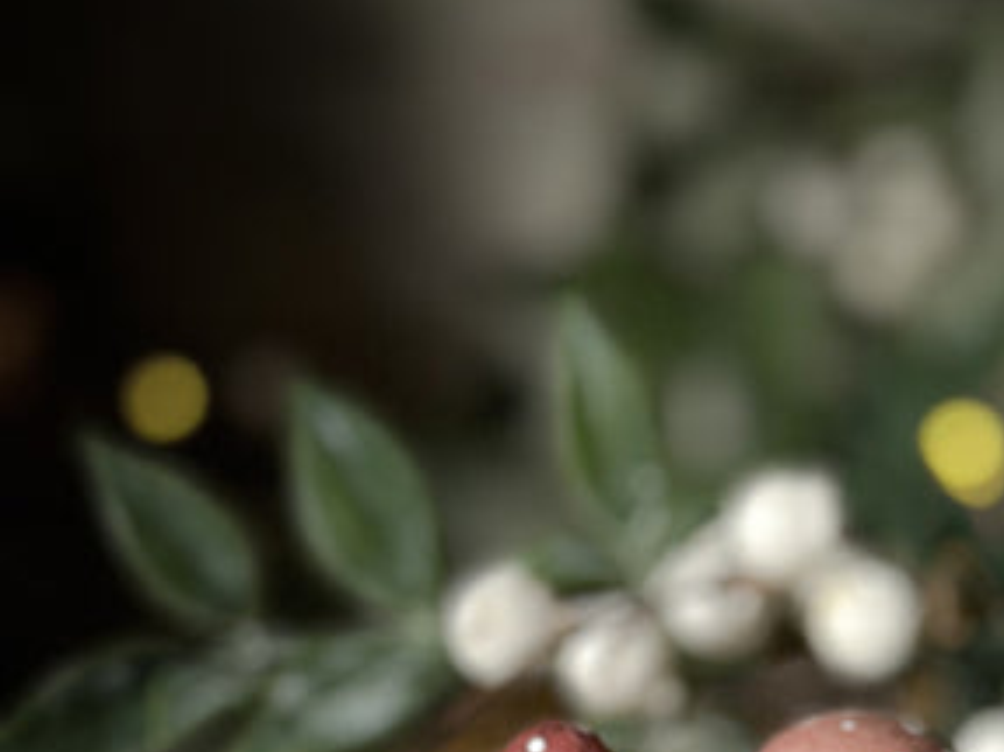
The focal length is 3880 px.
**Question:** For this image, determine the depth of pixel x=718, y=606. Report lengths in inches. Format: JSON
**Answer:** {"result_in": 20.5}

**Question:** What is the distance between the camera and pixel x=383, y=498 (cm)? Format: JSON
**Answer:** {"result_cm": 51.8}

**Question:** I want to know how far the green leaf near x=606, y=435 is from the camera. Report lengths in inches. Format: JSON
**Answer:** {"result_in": 20.2}

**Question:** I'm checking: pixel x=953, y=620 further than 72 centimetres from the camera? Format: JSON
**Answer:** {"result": false}

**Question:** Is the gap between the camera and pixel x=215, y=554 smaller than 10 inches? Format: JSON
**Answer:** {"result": false}

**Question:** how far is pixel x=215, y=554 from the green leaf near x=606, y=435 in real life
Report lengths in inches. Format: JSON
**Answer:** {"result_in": 2.1}

